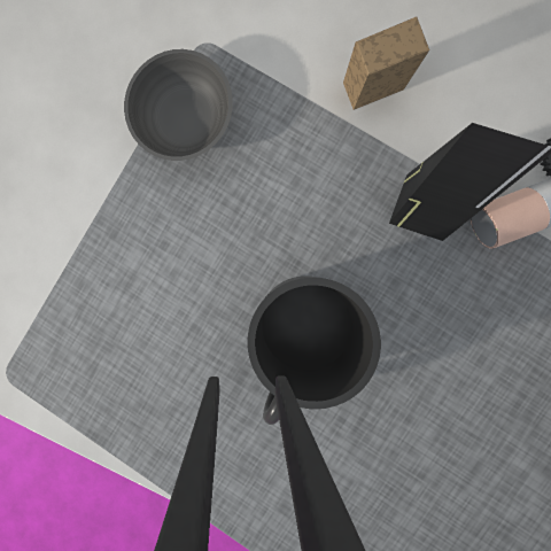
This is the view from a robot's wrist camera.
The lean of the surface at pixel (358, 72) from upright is 0°.
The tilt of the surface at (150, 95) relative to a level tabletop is 48°.
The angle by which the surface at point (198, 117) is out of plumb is 90°.
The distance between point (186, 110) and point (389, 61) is 15.7 cm.
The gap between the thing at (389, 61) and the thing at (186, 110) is 8.7 cm.
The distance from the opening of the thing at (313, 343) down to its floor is 7.6 cm.
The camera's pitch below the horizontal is 88°.
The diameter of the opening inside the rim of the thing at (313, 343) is 7.1 cm.
